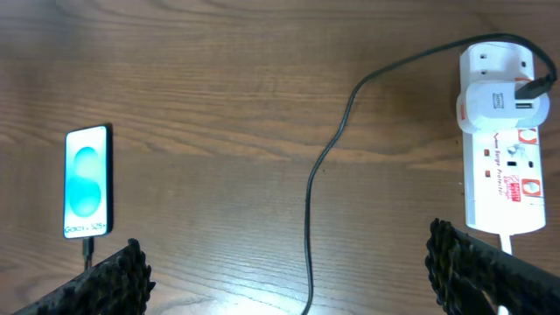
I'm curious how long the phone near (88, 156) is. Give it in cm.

Roughly 15.5 cm.

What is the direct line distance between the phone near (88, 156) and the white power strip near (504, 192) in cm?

About 51.6 cm, straight-line.

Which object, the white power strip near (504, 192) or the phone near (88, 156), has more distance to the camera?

The farther one is the phone.

